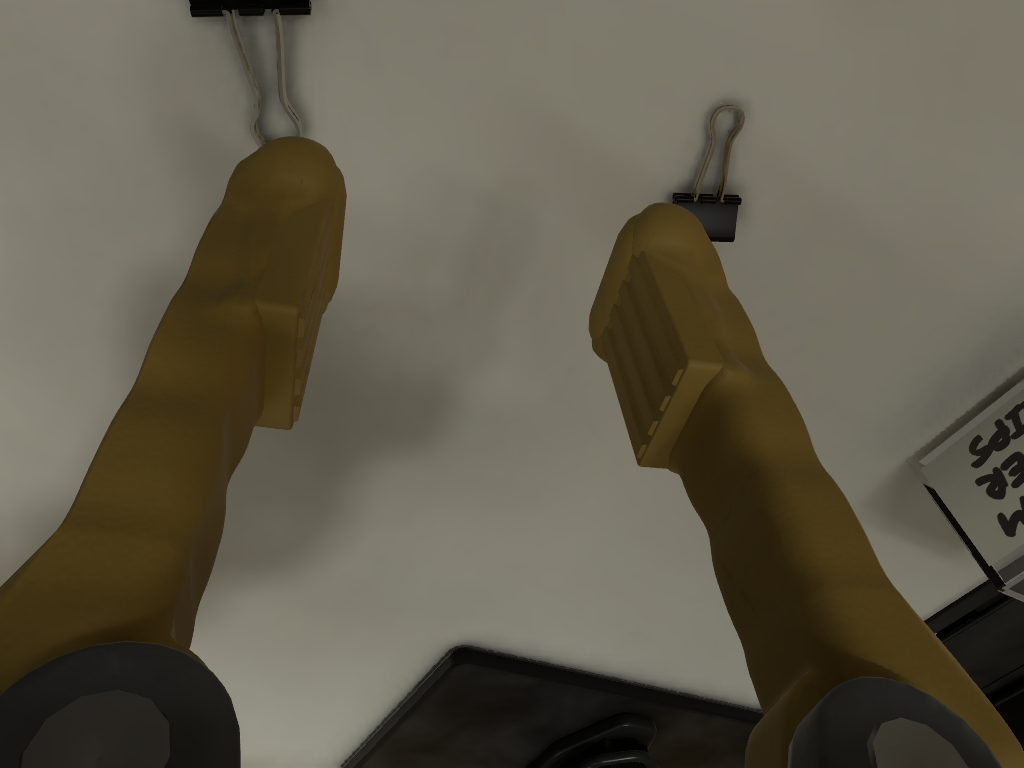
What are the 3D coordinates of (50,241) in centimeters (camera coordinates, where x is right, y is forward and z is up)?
(-12.3, 20.6, 3.8)

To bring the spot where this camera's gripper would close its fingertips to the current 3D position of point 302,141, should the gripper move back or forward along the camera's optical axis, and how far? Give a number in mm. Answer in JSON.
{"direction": "back", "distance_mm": 19}

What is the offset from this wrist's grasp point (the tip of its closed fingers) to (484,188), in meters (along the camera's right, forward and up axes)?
(-0.001, 0.078, 0.031)

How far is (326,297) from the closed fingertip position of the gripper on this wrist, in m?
0.027

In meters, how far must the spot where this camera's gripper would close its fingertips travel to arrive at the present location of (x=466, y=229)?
0.088

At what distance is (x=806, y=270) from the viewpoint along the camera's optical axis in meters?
0.243

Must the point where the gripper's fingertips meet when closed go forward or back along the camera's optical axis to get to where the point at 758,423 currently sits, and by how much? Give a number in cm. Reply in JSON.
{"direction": "back", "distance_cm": 3.3}

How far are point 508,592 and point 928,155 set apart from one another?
0.228 meters

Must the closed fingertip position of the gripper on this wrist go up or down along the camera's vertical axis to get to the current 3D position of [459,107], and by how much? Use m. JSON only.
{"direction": "up", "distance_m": 0.048}

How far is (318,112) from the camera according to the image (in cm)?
19.3

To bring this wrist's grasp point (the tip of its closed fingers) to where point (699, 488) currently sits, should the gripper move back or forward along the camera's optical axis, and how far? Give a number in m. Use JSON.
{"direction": "back", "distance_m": 0.026}

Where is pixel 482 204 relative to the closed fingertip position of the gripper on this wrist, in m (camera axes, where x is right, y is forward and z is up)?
(-0.002, 0.081, 0.027)

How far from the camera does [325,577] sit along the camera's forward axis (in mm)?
313

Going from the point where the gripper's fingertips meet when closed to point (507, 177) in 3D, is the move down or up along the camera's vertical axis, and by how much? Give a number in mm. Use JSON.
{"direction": "up", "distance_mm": 34}

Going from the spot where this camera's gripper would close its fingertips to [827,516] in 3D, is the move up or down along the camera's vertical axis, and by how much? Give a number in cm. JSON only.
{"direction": "down", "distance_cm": 3.8}

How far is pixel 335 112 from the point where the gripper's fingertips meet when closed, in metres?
0.084

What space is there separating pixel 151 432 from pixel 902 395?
275mm

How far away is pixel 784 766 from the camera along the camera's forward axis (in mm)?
71

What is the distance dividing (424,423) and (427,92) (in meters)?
0.113

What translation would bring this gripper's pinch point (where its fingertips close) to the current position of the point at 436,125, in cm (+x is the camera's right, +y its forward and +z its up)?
(-1.3, 6.5, 4.4)
